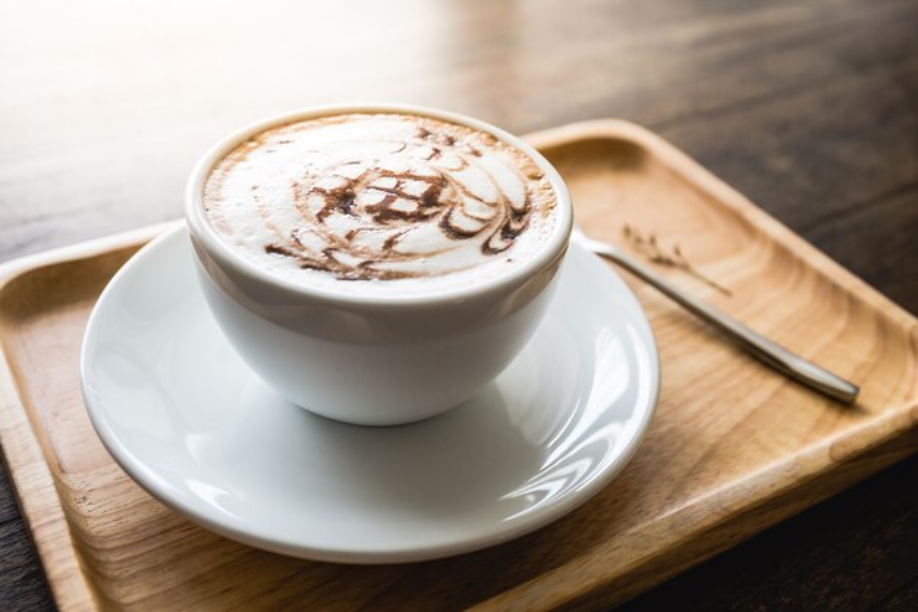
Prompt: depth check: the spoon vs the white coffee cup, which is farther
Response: The spoon.

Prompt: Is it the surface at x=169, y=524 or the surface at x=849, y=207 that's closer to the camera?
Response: The surface at x=169, y=524.

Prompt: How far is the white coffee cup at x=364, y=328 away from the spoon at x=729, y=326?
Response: 144 millimetres.

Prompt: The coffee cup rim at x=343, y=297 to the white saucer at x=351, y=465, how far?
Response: 50 millimetres.

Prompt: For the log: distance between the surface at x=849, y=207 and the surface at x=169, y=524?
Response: 299 millimetres.

